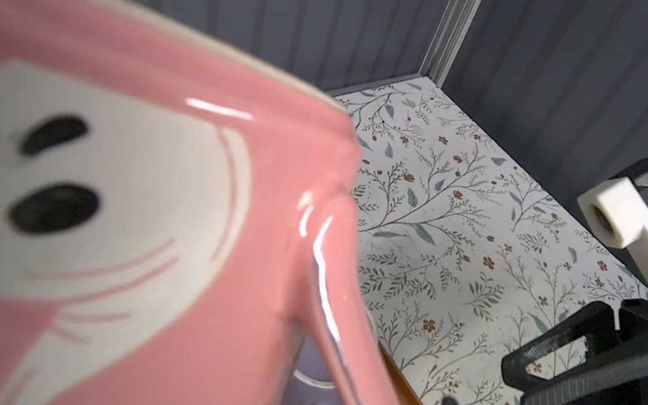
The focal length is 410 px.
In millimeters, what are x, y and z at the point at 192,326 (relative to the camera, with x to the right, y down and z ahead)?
(-19, 17, 68)

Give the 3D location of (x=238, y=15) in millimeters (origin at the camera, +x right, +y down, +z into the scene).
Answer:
(-91, -199, 493)

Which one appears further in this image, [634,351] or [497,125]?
[497,125]

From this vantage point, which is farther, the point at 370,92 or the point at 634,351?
the point at 370,92

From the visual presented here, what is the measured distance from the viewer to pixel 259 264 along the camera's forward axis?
0.070m

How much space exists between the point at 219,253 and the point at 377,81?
0.696 meters

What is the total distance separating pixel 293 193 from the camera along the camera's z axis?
69 millimetres

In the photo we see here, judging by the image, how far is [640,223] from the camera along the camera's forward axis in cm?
18.8

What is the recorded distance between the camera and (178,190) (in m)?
0.064

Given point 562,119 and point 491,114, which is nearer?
point 562,119

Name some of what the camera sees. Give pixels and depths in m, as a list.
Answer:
- pink ghost-print mug (40, 232): 0.063 m

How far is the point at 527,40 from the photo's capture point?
61.0 centimetres

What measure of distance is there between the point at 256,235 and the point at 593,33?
649mm

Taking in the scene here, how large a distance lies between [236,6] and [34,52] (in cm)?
46.8

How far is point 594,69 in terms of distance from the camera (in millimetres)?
538

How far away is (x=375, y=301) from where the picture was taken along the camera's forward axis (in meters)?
0.429

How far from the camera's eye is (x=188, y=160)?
2.49 inches

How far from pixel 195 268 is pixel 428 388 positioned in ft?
1.216
